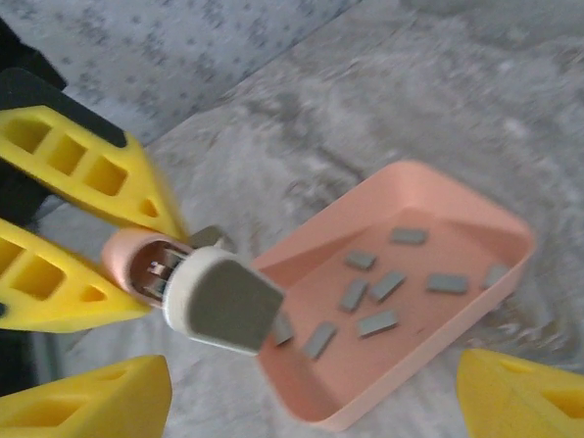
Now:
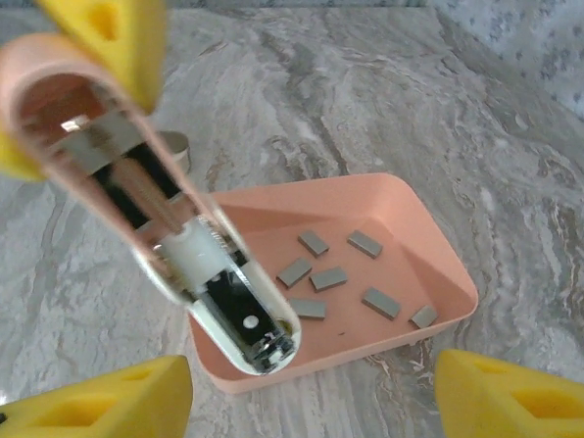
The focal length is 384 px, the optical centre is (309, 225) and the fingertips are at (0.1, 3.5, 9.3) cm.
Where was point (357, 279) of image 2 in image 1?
[414, 272]
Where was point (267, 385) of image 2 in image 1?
[370, 409]
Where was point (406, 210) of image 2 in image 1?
[430, 186]
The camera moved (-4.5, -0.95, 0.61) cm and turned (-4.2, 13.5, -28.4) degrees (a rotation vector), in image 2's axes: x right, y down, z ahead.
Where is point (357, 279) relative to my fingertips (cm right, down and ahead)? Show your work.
Match in image 1: (414, 272)
Lens distortion: small
Without the rotation = (414, 272) rotated by (4.2, -13.5, 28.4) degrees = (297, 265)
Disparity in x = 297 - 357 = -60 px
Pixels from centre = 297 - 309 = -12 px
Depth = (focal length * move right - pixels from centre * move ahead) / disparity = (384 * (-4.5) - (-12) * 0.61) / (-60) = (-1728 - (-7.32)) / (-60) = -1720.68 / (-60) = 28.7 cm
Right of the camera = (x - centre x) * depth / focal length = (357 - 309) * 28.7 / 384 = 3.6 cm
Down from the camera = (y - centre y) * depth / focal length = (279 - 225) * 28.7 / 384 = 4.0 cm
Offset = (right, down, depth) - fingertips = (3.6, 4.0, 28.7) - (0.1, 3.5, 9.3) = (3.5, 0.5, 19.4) cm
Is that point where the fingertips would close? no
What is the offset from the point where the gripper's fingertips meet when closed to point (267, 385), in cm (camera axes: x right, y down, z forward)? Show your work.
Match in image 1: (370, 409)
Lens distortion: small
Without the rotation = (370, 409) rotated by (4.2, -13.5, 28.4) degrees = (195, 364)
Disparity in x = 195 - 267 = -72 px
Pixels from centre = 195 - 309 = -114 px
Depth = (focal length * move right - pixels from centre * move ahead) / disparity = (384 * (-4.5) - (-114) * 0.61) / (-72) = (-1728 - (-69.54)) / (-72) = -1658.46 / (-72) = 23.0 cm
Right of the camera = (x - centre x) * depth / focal length = (267 - 309) * 23.0 / 384 = -2.5 cm
Down from the camera = (y - centre y) * depth / focal length = (385 - 225) * 23.0 / 384 = 9.6 cm
Offset = (right, down, depth) - fingertips = (-2.5, 9.6, 23.0) - (0.1, 3.5, 9.3) = (-2.6, 6.1, 13.7) cm
Is that point where the fingertips would close? no
